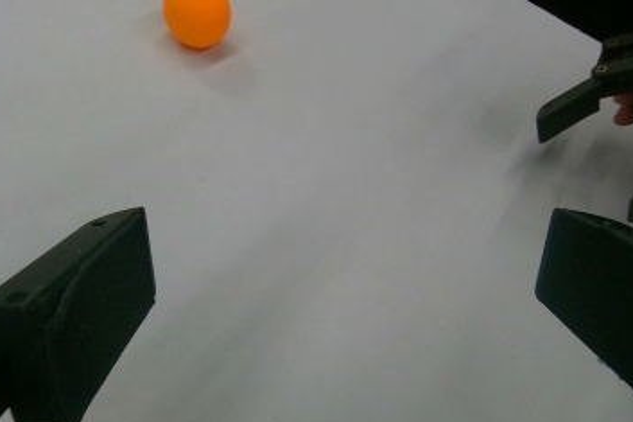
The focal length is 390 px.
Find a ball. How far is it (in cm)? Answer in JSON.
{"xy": [198, 22], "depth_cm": 22.6}
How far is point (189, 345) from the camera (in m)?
0.157
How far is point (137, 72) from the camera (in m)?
0.228
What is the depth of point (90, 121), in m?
0.202
